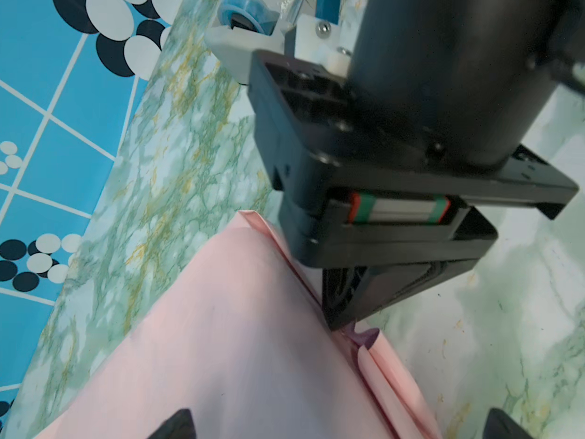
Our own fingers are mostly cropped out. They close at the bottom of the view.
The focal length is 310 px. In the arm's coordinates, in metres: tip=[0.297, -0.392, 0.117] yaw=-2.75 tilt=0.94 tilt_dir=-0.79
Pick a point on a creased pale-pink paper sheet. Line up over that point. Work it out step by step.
Creased pale-pink paper sheet: pixel (243, 308)
Where the gripper would land: (414, 403)
Offset right in the image ~ -0.061 m
Offset up in the image ~ 0.044 m
Image right, in the arm's axes = (cos(yaw), sin(yaw)) = (cos(-2.75), sin(-2.75)) = (-0.924, -0.382)
Image up, in the arm's axes = (-sin(yaw), cos(yaw)) = (0.382, -0.924)
Move = offset right * image right + offset up * image up = -0.061 * (-0.924, -0.382) + 0.044 * (0.382, -0.924) = (0.073, -0.017) m
New position = tip + move = (0.297, -0.392) + (0.073, -0.017) = (0.370, -0.409) m
Length of the move = sqrt(0.073**2 + (-0.017)**2) = 0.075 m
Already lined up (within 0.02 m)? 0.075 >= 0.02, so no
